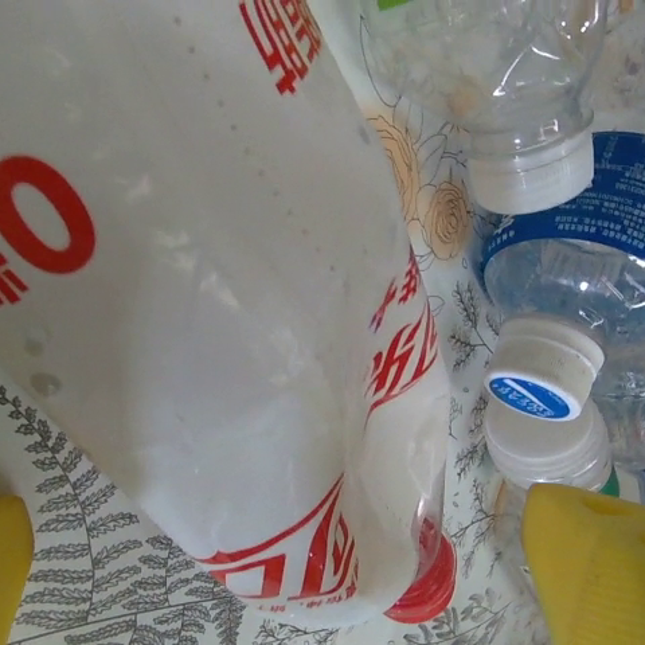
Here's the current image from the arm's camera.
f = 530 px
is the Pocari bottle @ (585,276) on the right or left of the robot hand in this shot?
Right
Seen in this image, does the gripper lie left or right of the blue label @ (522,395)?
Left
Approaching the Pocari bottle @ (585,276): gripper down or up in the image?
Up
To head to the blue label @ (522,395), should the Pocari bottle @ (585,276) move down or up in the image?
Down
